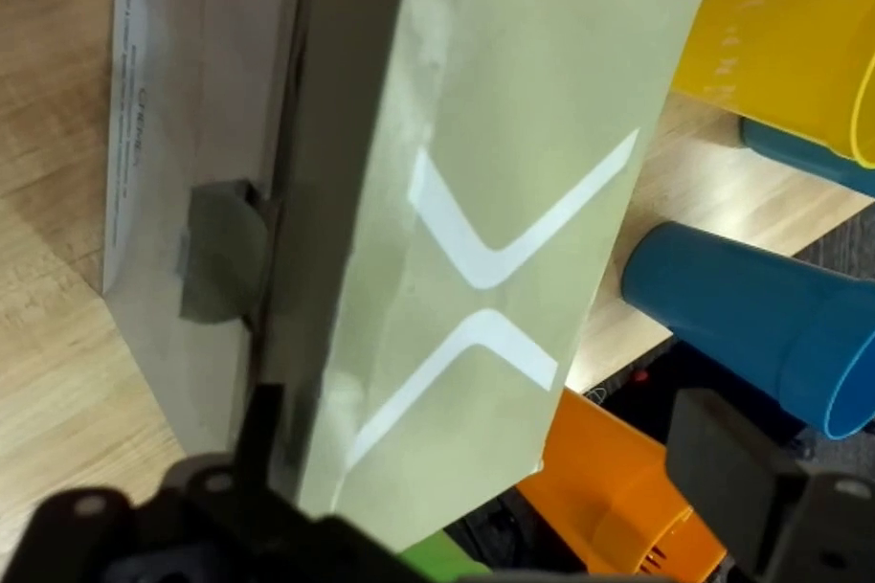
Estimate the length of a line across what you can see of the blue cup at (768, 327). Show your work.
Actual span ≈ 7.7 cm
Opposite edges: (750, 382), (792, 258)
Apparent span = √((792 - 750)² + (382 - 258)²) = 131 px
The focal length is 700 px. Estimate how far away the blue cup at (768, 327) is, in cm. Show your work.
Distance from the camera = focal length × actual span / apparent span = 700 × 7.7 / 131 = 41.1 cm
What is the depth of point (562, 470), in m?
0.397
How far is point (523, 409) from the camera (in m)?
0.212
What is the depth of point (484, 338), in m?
0.175
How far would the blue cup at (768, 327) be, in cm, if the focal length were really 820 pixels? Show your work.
Distance from the camera = focal length × actual span / apparent span = 820 × 7.7 / 131 = 48.2 cm
